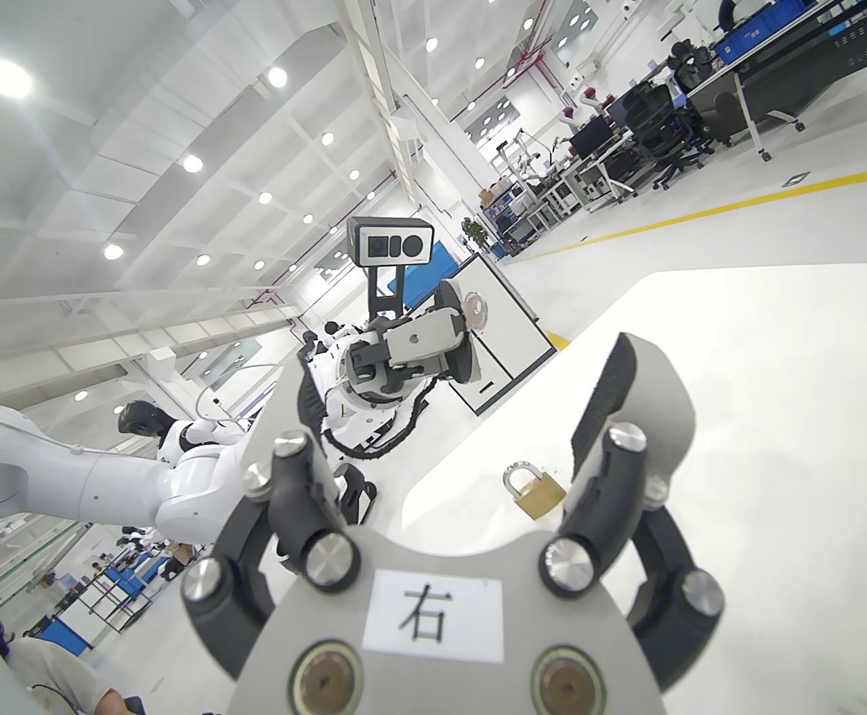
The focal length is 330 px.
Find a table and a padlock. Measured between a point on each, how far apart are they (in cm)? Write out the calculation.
Table: pixel (744, 373), depth ≈ 27.6 cm
Padlock: pixel (533, 491), depth ≈ 32.2 cm
Gap across the image ≈ 21.4 cm
Depth gap = 32.2 − 27.6 = 4.6 cm
Distance = √(gap across the image² + depth gap²) = √(21.4² + 4.6²) = 21.9 cm
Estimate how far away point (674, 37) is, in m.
3.304
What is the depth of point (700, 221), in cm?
231.1
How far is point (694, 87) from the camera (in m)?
3.224
